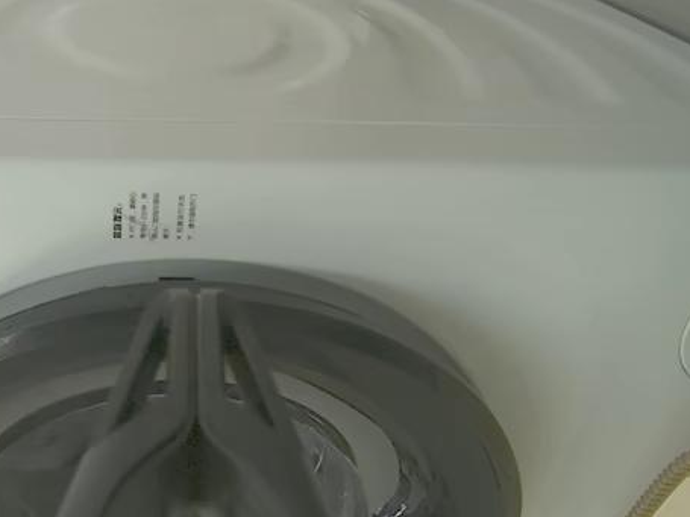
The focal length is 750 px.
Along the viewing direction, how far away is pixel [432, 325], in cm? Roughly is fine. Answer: 48 cm
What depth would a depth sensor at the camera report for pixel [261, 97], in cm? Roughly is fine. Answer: 45 cm
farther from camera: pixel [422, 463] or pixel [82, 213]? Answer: pixel [422, 463]
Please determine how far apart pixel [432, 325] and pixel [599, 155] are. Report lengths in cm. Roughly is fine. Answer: 14 cm
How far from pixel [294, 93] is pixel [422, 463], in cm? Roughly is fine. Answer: 24 cm
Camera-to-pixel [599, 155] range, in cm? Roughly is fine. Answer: 45 cm
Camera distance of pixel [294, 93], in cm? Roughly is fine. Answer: 47 cm
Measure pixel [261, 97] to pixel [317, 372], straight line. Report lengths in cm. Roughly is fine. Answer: 17 cm
